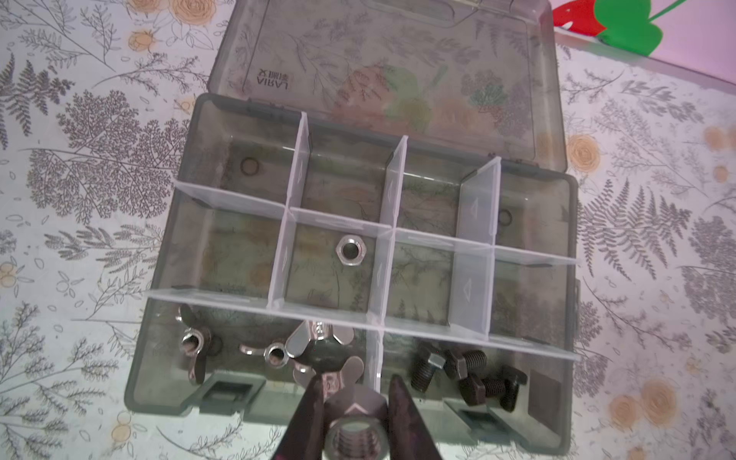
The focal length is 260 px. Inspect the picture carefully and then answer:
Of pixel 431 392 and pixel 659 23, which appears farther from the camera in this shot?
pixel 659 23

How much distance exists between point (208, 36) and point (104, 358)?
0.269 m

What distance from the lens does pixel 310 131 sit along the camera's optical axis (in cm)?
19.9

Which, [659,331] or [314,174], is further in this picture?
[659,331]

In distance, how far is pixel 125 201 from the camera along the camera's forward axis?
0.697 ft

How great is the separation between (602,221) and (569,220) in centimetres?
9.9

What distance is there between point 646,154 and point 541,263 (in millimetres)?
196

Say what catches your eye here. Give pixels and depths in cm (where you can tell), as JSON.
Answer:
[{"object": "large hex nut", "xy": [357, 432]}, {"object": "silver hex nut", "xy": [349, 252], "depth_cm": 22.6}]

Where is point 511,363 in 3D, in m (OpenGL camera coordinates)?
(0.139, -0.104, -0.233)

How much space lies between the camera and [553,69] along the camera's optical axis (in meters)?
0.254

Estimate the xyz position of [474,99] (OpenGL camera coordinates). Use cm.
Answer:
(11.8, 13.4, -26.1)

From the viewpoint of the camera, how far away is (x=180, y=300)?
15.5cm

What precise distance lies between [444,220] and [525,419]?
0.170 m

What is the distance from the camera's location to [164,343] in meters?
0.176

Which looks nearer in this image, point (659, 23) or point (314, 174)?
point (314, 174)

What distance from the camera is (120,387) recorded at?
197 millimetres

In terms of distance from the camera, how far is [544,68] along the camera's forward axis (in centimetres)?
26.7

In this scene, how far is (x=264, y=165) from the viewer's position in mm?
226
